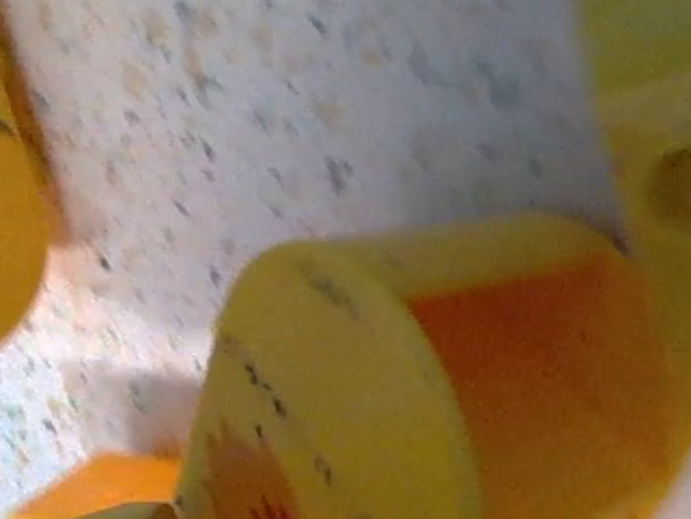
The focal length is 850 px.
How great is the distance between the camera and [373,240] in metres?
0.077

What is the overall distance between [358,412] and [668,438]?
0.120 ft

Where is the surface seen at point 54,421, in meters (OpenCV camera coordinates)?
(-0.051, 0.029, 0.159)

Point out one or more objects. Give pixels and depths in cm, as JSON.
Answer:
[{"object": "counter", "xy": [425, 31], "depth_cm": 9.5}, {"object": "round yellow brick", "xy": [425, 442], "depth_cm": 6.7}]

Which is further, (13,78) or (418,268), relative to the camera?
(13,78)

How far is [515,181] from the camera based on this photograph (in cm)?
9.5

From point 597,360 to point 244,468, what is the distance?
0.120 feet

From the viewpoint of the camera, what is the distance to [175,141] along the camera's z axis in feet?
0.396

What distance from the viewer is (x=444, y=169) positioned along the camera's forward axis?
0.099m

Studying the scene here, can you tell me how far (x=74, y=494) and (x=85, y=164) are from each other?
0.050 meters

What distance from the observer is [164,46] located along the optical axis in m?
0.116

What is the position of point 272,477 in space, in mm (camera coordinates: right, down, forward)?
(-7, 21, 83)

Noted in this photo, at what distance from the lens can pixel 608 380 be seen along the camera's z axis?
8.1 cm

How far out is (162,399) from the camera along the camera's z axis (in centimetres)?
14.1

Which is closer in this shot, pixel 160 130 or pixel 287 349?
pixel 287 349

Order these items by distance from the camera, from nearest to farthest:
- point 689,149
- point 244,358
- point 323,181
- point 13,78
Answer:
point 689,149, point 244,358, point 323,181, point 13,78

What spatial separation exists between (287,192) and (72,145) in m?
0.039

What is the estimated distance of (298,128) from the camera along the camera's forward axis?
0.109m
